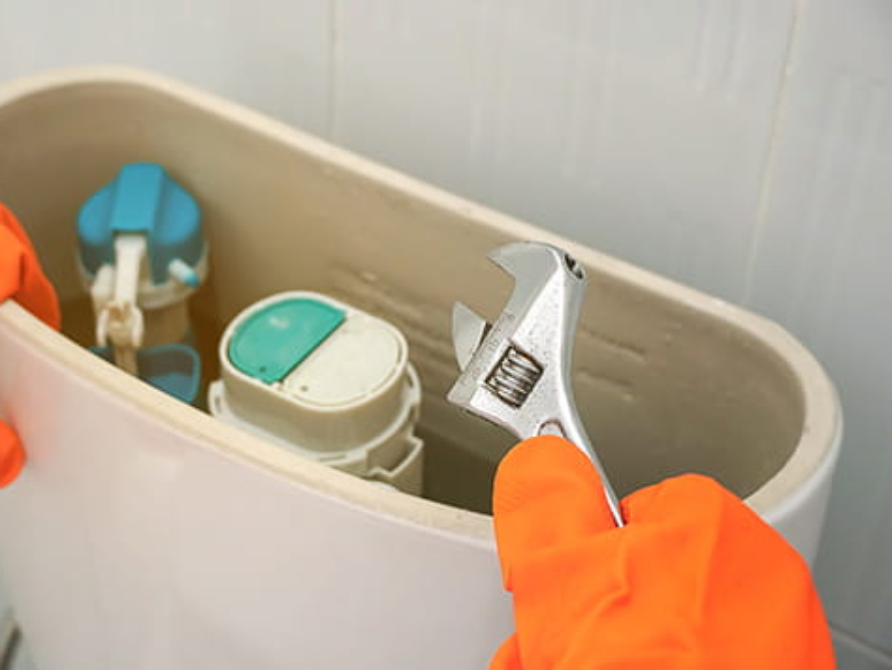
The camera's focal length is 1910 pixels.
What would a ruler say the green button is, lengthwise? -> around 5.1 centimetres
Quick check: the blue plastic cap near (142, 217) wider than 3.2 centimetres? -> yep
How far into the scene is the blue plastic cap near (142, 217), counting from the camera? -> around 87.9 centimetres
